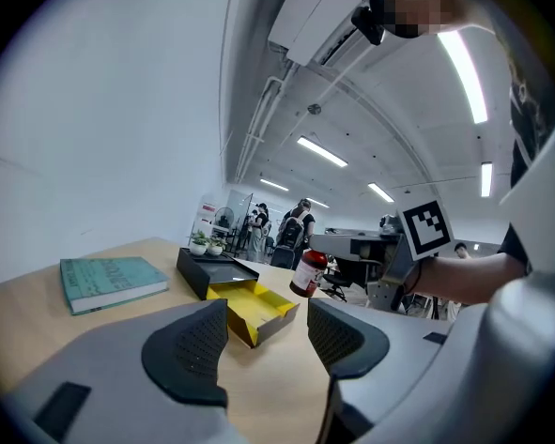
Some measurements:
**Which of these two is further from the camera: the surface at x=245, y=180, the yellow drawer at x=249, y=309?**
I'd go with the surface at x=245, y=180.

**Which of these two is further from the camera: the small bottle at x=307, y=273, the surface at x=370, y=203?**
I'd go with the surface at x=370, y=203.

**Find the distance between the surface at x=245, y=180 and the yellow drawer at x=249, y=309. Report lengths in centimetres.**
roughly 578.0 cm

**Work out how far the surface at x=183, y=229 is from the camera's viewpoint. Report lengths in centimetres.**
I'd say 155.8 cm.

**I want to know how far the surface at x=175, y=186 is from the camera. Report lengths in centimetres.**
It's about 98.6 cm away.

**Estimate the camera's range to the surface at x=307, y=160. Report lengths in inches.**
Approximately 184.5 in.

